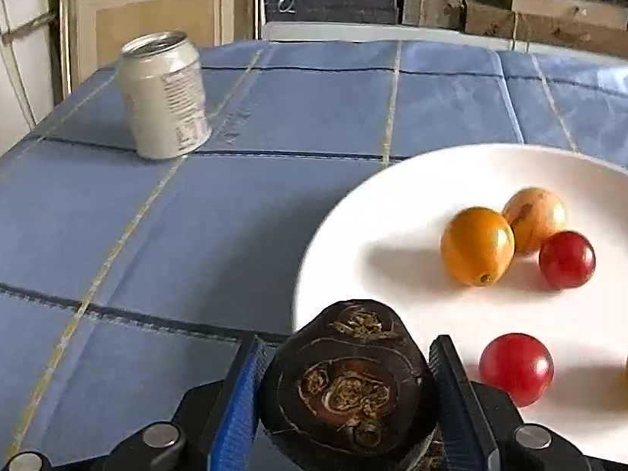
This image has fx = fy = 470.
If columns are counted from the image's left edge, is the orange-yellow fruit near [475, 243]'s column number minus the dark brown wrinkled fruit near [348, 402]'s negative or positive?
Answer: Positive
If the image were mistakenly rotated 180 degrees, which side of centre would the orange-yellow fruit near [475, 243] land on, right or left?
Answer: Left
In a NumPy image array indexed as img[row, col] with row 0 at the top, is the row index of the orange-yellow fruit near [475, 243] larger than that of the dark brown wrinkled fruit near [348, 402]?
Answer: No
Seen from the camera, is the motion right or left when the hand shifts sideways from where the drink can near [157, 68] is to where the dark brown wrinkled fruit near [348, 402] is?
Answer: Right
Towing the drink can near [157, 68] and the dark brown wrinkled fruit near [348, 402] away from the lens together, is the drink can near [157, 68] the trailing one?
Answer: No
